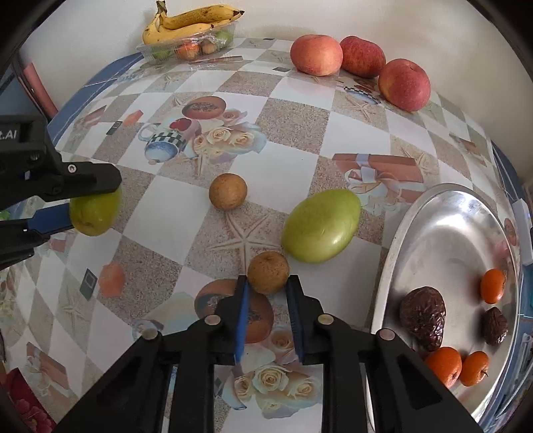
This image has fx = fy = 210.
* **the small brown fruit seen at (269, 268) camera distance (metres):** 0.11
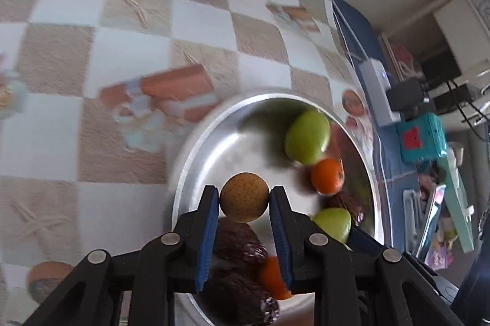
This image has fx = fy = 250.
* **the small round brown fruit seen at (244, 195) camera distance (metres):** 0.11
